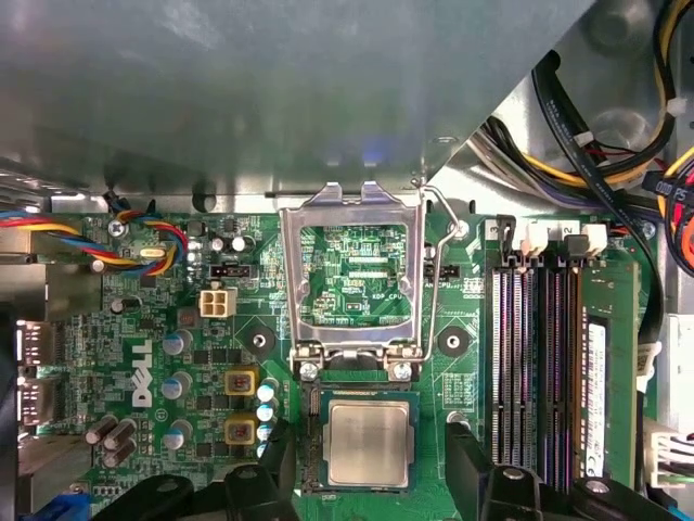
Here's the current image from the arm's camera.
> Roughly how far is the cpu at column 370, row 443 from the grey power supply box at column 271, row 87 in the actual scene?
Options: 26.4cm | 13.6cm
13.6cm
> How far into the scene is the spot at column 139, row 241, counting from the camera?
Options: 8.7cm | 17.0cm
17.0cm
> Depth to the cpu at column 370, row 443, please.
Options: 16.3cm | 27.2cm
16.3cm
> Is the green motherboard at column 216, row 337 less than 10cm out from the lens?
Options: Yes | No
No
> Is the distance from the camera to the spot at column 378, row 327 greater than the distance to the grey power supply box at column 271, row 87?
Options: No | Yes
Yes
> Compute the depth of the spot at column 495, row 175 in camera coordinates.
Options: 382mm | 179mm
179mm
